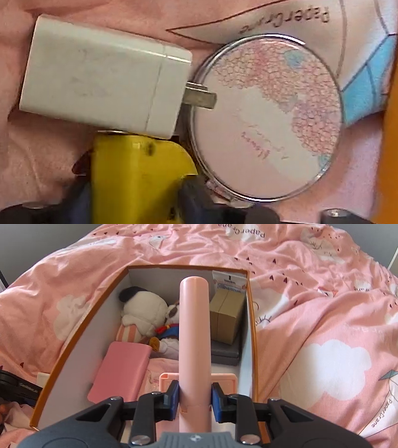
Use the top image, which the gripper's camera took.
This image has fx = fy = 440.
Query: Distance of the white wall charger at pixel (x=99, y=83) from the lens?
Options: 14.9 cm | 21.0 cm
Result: 14.9 cm
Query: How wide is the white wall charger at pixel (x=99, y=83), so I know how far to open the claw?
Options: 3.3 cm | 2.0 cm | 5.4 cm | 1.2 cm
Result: 3.3 cm
